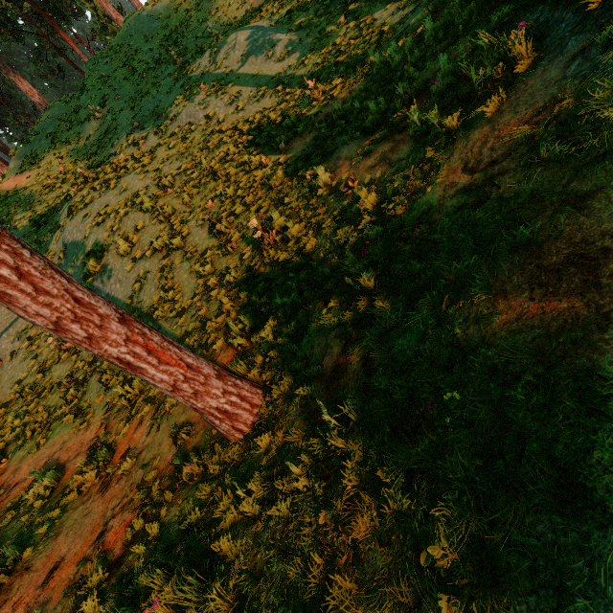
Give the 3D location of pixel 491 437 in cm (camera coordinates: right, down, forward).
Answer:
(121, 85, 200)

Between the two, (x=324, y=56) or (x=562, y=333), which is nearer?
(x=562, y=333)

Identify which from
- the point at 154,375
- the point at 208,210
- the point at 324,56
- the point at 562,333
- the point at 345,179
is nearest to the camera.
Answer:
the point at 562,333

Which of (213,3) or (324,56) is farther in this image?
(213,3)

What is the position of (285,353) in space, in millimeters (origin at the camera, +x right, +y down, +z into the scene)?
(-324, 746, 4820)

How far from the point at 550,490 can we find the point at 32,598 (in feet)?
21.4

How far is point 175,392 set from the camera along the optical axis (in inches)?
157

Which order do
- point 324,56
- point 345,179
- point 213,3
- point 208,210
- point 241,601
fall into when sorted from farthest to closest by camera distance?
1. point 213,3
2. point 324,56
3. point 208,210
4. point 345,179
5. point 241,601

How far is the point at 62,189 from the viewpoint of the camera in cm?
1702

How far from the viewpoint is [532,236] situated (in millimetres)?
2371

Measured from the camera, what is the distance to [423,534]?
2068 millimetres

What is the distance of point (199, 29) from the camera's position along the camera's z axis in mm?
21094

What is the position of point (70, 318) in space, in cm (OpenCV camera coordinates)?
(-252, 13, 327)

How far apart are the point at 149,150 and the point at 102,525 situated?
48.2 ft

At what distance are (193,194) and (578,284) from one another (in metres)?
11.3

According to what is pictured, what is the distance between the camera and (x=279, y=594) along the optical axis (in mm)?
2674

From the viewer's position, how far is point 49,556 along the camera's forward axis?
479cm

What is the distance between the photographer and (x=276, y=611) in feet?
8.53

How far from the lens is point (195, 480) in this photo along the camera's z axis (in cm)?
446

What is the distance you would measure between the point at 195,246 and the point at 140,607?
8.05 m

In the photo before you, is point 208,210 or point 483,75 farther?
point 208,210

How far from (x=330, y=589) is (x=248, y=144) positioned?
1248 centimetres

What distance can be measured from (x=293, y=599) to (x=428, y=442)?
5.81ft
